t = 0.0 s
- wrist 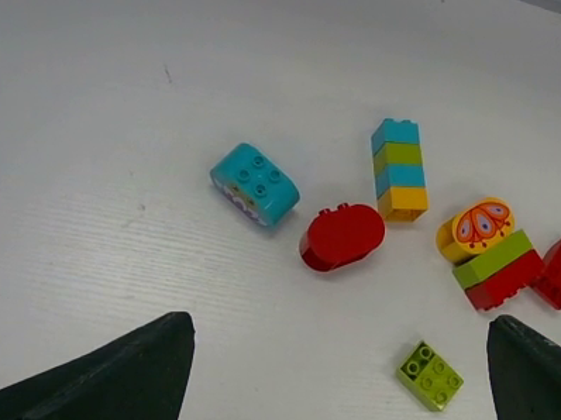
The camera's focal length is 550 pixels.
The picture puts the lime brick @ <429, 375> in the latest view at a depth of 420 millimetres.
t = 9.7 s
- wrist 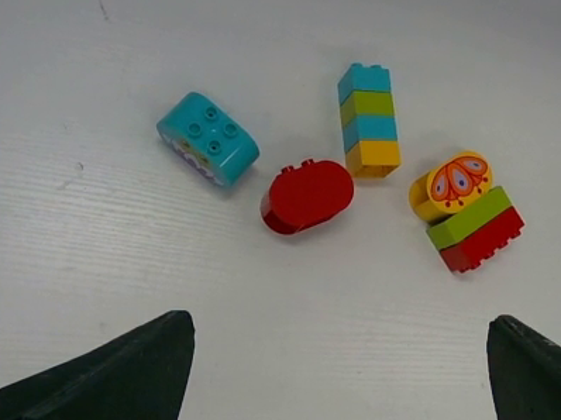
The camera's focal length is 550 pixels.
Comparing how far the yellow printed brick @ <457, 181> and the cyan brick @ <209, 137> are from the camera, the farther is the yellow printed brick.
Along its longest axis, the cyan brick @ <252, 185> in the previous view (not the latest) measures 63 millimetres.
